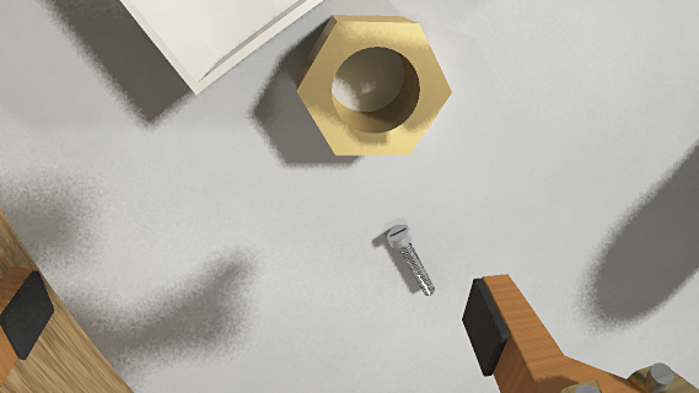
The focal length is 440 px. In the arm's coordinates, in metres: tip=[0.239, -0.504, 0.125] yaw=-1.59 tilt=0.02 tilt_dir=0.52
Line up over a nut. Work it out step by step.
Nut: at (385, 122)
Spot straight below the gripper: (272, 147)
Error right in the image ≈ 0.035 m
Error up in the image ≈ 0.014 m
Image right, in the arm's axes = (cos(yaw), sin(yaw)) = (cos(-1.59), sin(-1.59)) = (-0.019, -1.000)
Image up, in the arm's axes = (-sin(yaw), cos(yaw)) = (1.000, -0.019)
Move = error right × image right + error up × image up = 0.035 × (-0.019, -1.000) + 0.014 × (1.000, -0.019) = (0.013, -0.035) m
New position = tip + move = (0.239, -0.504) + (0.013, -0.035) = (0.252, -0.539) m
Length of the move = √(0.013² + (-0.035)²) = 0.037 m
Already lined up (within 0.02 m)? 0.037 ≥ 0.02, so no
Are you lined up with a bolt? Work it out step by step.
Bolt: at (402, 241)
Spot straight below the gripper: (272, 147)
Error right in the image ≈ 0.046 m
Error up in the image ≈ -0.032 m
Image right, in the arm's axes = (cos(yaw), sin(yaw)) = (cos(-1.59), sin(-1.59)) = (-0.019, -1.000)
Image up, in the arm's axes = (-sin(yaw), cos(yaw)) = (1.000, -0.019)
Move = error right × image right + error up × image up = 0.046 × (-0.019, -1.000) + (-0.032) × (1.000, -0.019) = (-0.033, -0.045) m
New position = tip + move = (0.239, -0.504) + (-0.033, -0.045) = (0.206, -0.549) m
Length of the move = √((-0.033)² + (-0.045)²) = 0.056 m
Lined up (within 0.02 m)? 0.056 ≥ 0.02, so no
